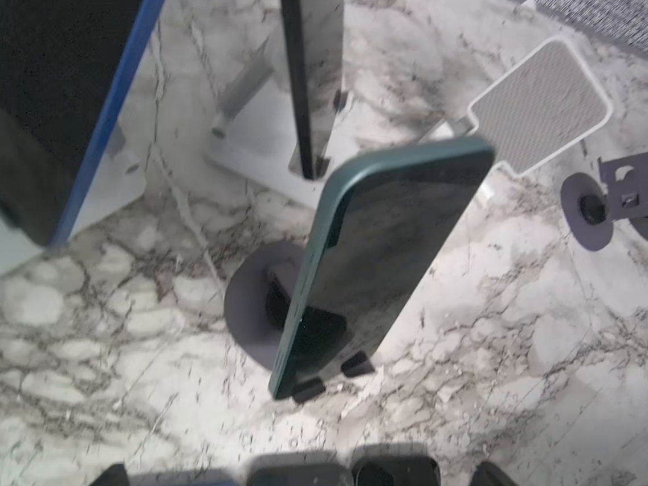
Please tell me whether the dark round stand at [249, 302] or the black phone at [298, 65] is farther from the camera.
(1) the black phone
(2) the dark round stand

(2) the dark round stand

need distance the teal phone at [380, 254] to the blue-edged phone at [43, 65]
(1) 6.5 centimeters
(2) 13.3 centimeters

(2) 13.3 centimeters

Is pixel [465, 32] more in the foreground than the blue-edged phone at [43, 65]?
(1) No
(2) Yes

(1) No

How far away does pixel [52, 77] sit from the point where this was shot?
(1) 5.1 centimeters
(2) 12.8 centimeters
(3) 8.0 centimeters
(4) 3.2 centimeters

(2) 12.8 centimeters

